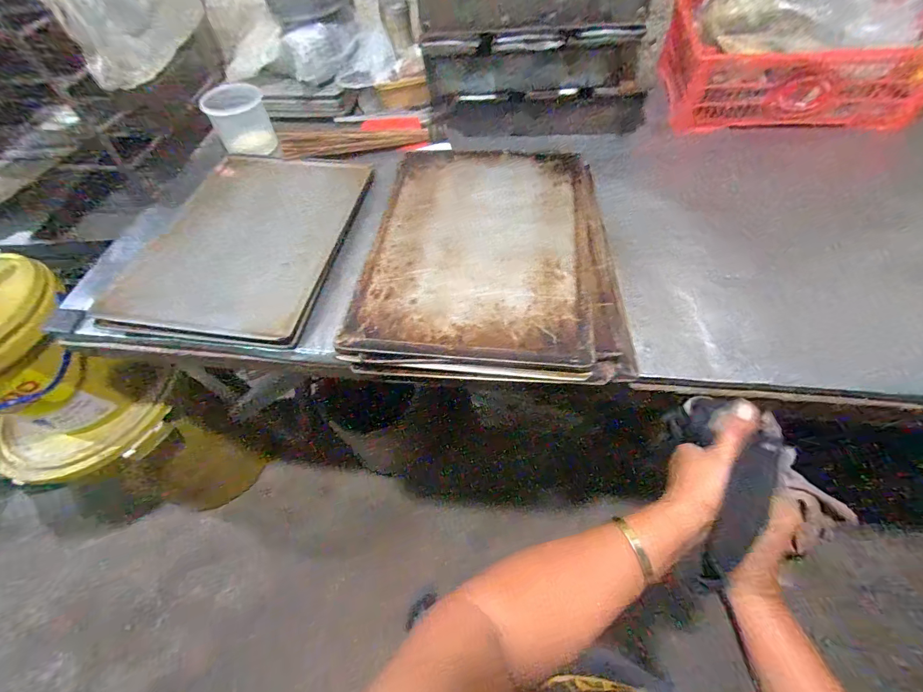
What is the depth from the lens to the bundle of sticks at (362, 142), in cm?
88.3
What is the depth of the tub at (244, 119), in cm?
84.2
